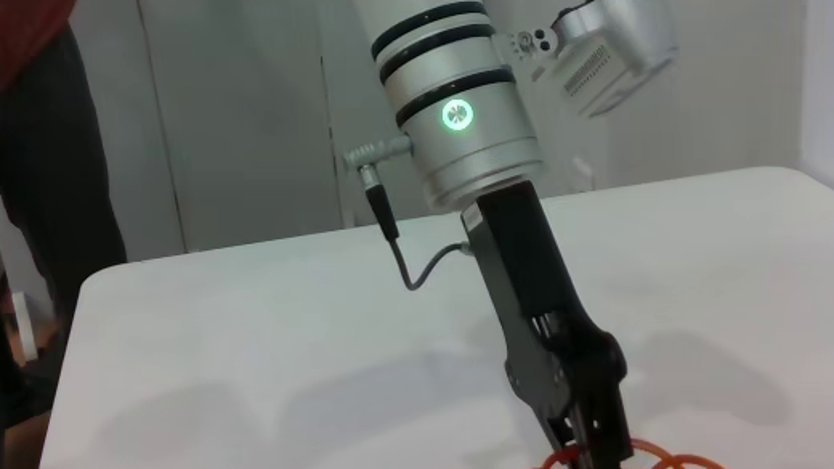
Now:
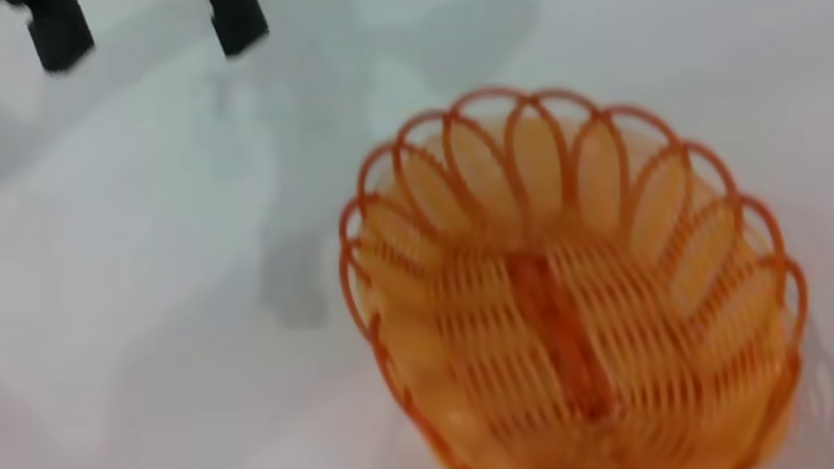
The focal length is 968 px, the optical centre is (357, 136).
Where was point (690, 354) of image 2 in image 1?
out of view
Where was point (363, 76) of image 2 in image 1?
[508, 431]
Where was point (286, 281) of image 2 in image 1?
out of view
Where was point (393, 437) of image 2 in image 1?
out of view
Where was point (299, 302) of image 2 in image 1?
out of view
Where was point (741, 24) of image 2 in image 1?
out of view
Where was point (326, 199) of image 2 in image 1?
out of view
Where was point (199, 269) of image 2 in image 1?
out of view
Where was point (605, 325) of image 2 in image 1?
out of view
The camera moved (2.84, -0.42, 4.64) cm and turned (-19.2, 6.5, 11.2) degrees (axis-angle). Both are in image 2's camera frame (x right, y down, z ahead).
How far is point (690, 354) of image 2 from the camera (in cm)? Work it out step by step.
In image 1: out of view, so can't triangulate
Estimated depth ≈ 32.1 cm
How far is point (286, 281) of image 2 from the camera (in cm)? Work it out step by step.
In image 1: out of view, so can't triangulate
Estimated depth ≈ 41.1 cm
